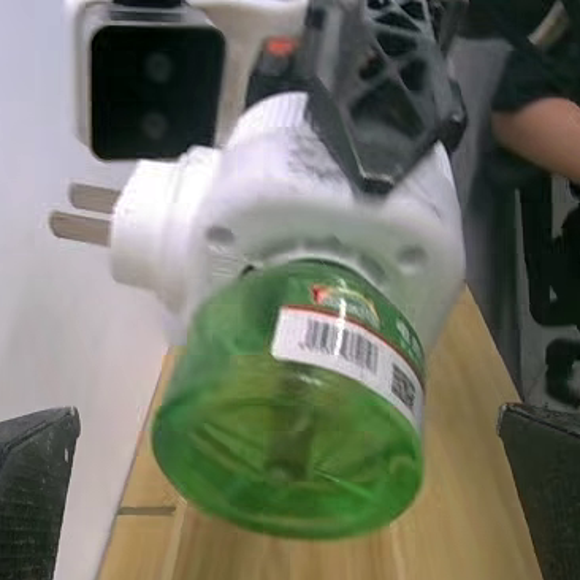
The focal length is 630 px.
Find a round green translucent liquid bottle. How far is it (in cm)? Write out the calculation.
Pixel: (286, 444)
Edge pixels: (287, 263), (287, 536)
Apparent size = 536 − 263 = 273 px
Physical size ≈ 4.7 cm
Depth = focal length × physical size ÷ apparent size = 630 × 4.7 ÷ 273 = 10.8 cm
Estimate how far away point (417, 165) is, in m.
0.114
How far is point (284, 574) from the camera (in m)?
0.383
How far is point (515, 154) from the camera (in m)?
0.867
